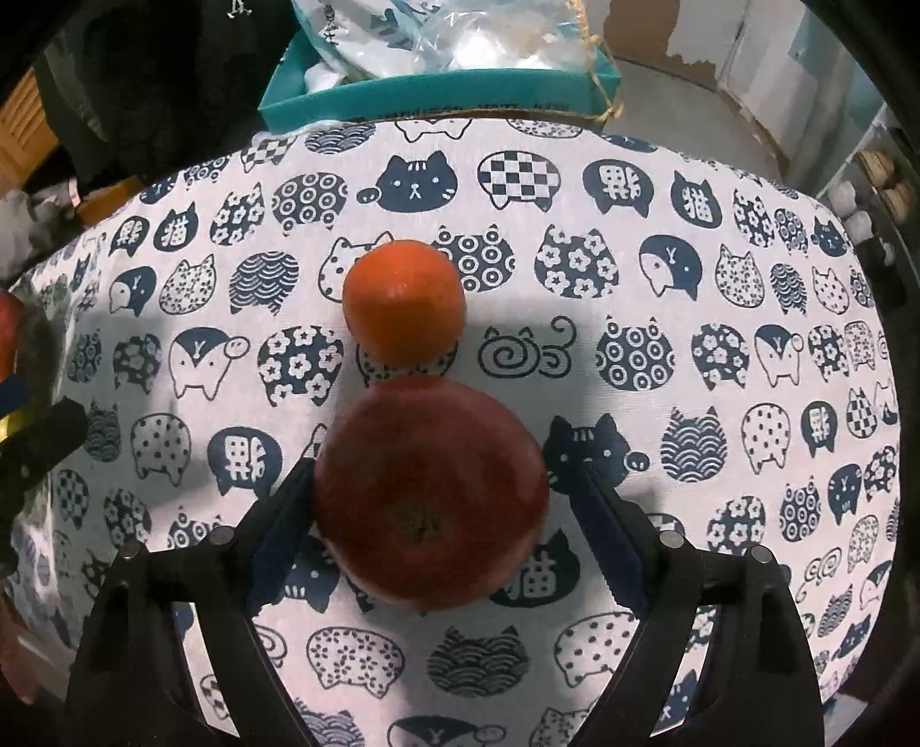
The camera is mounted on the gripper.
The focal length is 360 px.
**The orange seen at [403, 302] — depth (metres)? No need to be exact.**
0.11 metres

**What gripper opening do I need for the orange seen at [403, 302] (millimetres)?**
42 millimetres

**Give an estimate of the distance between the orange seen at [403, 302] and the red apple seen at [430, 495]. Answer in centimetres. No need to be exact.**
6 centimetres

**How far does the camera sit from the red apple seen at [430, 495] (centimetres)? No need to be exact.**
8 centimetres

